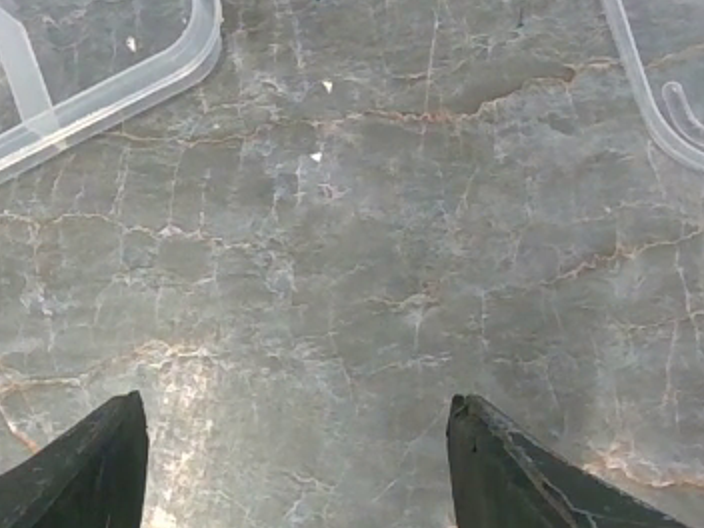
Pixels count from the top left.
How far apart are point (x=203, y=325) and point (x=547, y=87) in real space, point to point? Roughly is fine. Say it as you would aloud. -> thirteen centimetres
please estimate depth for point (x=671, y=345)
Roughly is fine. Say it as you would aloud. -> twenty-five centimetres
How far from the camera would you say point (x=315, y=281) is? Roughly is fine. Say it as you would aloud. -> twenty-eight centimetres
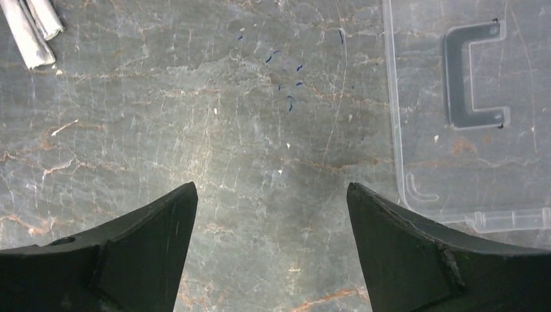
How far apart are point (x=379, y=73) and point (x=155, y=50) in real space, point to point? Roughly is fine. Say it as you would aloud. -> twenty centimetres
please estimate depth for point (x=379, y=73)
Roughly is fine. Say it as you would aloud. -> twenty-three centimetres
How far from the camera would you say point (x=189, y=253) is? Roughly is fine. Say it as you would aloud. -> twenty-seven centimetres
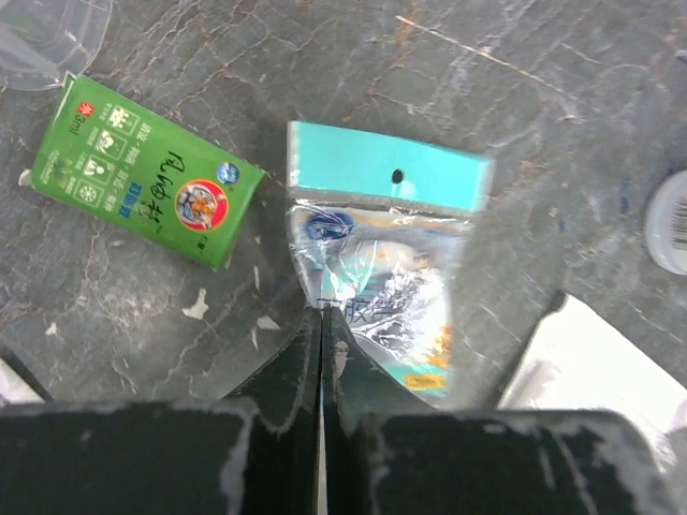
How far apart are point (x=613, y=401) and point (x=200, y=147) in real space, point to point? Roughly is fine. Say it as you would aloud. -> twenty centimetres
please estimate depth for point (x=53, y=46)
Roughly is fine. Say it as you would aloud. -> thirteen centimetres
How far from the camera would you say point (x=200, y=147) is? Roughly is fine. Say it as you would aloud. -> thirteen centimetres
